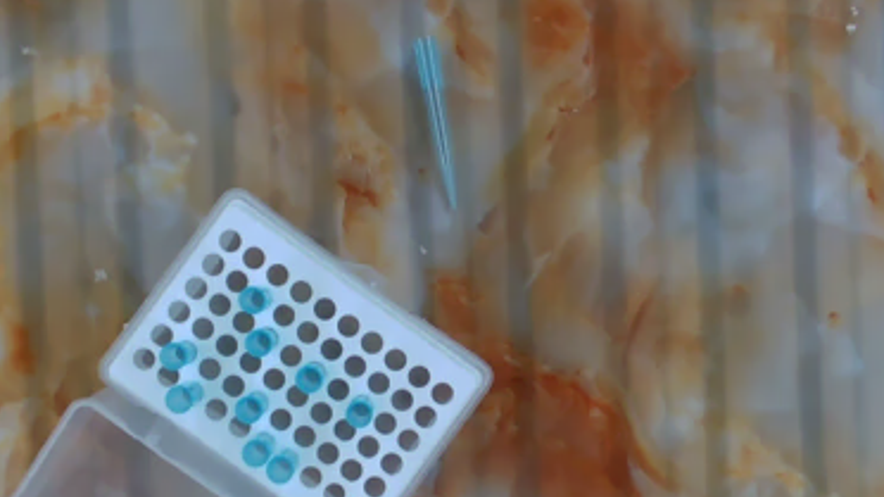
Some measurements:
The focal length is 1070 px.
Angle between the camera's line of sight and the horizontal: 88°
